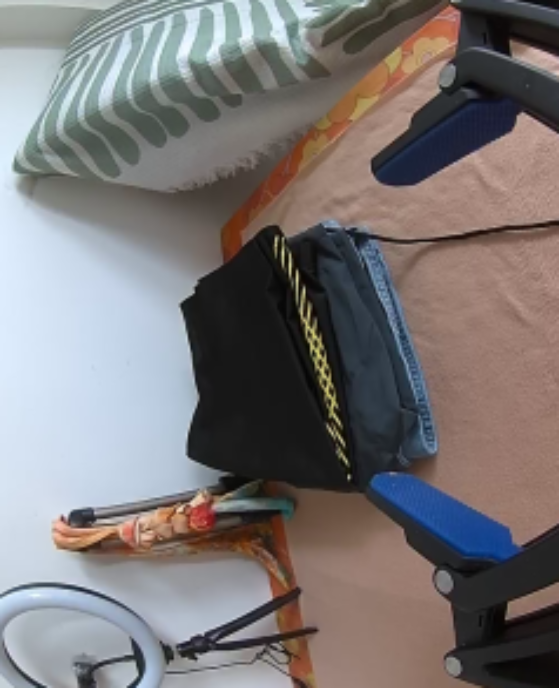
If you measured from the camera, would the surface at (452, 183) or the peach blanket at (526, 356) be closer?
peach blanket at (526, 356)
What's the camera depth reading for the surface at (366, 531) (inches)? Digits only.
13.5
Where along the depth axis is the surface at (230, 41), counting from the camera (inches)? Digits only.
12.9
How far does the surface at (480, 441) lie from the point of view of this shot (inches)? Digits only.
9.7
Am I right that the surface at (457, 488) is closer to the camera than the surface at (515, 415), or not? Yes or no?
no
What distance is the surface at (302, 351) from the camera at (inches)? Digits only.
12.1
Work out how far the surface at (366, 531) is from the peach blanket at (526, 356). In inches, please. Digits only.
9.9
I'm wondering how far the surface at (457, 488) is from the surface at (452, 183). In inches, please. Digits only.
10.6
